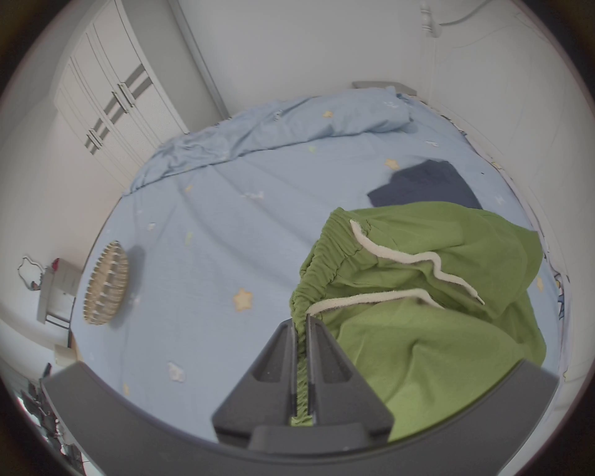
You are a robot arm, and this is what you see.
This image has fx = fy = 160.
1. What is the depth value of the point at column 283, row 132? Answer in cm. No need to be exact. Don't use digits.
Forty-five centimetres.
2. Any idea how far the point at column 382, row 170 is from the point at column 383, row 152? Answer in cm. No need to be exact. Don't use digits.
Eight centimetres.
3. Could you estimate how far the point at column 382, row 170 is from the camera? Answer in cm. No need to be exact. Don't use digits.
Thirty-two centimetres.
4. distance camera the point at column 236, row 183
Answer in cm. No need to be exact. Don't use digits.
Forty-one centimetres.
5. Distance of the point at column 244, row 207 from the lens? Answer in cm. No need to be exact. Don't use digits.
Thirty-five centimetres.
